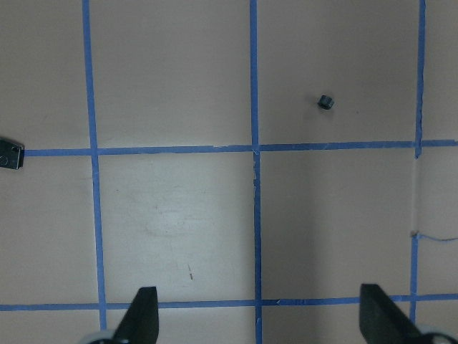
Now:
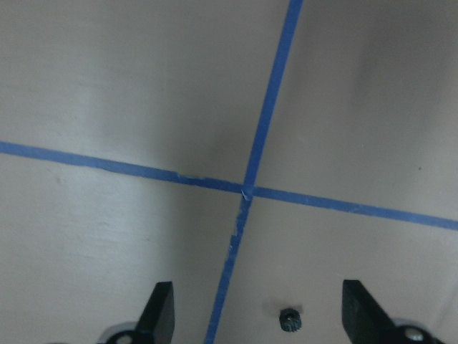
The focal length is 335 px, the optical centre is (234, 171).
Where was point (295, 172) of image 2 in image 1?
[282, 130]
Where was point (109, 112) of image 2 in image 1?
[169, 118]
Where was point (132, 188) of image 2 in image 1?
[188, 161]
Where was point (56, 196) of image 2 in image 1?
[147, 174]
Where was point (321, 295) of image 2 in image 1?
[326, 214]
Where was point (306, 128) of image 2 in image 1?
[280, 102]
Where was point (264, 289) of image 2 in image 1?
[285, 216]
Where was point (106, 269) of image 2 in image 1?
[181, 218]
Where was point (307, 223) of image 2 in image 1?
[299, 162]
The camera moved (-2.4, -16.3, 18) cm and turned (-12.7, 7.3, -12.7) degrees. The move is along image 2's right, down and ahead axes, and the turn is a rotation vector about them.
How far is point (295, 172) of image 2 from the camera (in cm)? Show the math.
Match in image 1: (282, 130)
Lens distortion: small
With the camera's turn undone = (282, 130) rotated by (12.7, -7.3, 12.7) degrees = (257, 60)
Disparity in y = 60 − 172 = -112 px
Pixels from centre = 60 − 171 = -111 px
Depth = (focal length × move down − pixels from centre × move ahead) / disparity = (335 × (-16.3) − (-111) × 18) / (-112) = (-5460.5 − (-1998)) / (-112) = -3462.5 / (-112) = 30.9 cm
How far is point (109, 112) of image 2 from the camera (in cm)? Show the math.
Match in image 1: (169, 118)
Lens distortion: small
With the camera's turn undone = (169, 118) rotated by (12.7, -7.3, 12.7) degrees = (141, 15)
Disparity in y = 15 − 112 = -97 px
Pixels from centre = 15 − 171 = -156 px
Depth = (focal length × move down − pixels from centre × move ahead) / disparity = (335 × (-16.3) − (-156) × 18) / (-97) = (-5460.5 − (-2808)) / (-97) = -2652.5 / (-97) = 27.3 cm
